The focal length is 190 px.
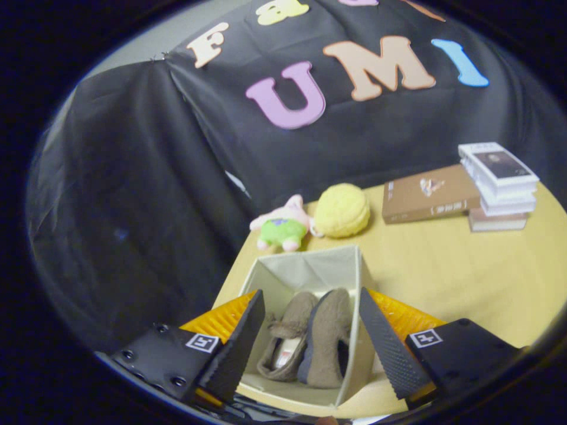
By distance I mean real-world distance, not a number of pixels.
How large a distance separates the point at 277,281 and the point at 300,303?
0.071 meters

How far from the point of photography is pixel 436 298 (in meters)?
0.247

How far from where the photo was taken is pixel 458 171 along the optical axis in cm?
39.8

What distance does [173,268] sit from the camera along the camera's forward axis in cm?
63.7

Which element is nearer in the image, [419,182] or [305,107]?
[419,182]

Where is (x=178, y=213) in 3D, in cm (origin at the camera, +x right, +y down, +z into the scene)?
(-43.9, 0.0, 71.9)

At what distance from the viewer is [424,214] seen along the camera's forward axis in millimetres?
401

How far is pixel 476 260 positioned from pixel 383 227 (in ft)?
0.923

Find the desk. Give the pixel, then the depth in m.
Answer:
(462,277), 0.241 m

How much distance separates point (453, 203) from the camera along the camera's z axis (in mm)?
336

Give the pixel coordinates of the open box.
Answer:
(309, 268)

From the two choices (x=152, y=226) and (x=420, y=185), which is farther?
(x=152, y=226)

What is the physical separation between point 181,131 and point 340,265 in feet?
3.079

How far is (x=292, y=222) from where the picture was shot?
569 mm

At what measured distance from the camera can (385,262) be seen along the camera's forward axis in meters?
0.390

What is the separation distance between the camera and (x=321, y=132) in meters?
0.767

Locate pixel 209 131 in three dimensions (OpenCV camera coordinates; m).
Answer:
(-0.401, -0.477, 0.880)

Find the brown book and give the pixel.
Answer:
[429,193]

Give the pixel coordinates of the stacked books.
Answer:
(499, 184)

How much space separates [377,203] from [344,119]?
1.415 ft

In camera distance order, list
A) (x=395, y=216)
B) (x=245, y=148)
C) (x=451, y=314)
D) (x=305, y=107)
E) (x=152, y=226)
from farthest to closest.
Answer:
1. (x=245, y=148)
2. (x=305, y=107)
3. (x=152, y=226)
4. (x=395, y=216)
5. (x=451, y=314)
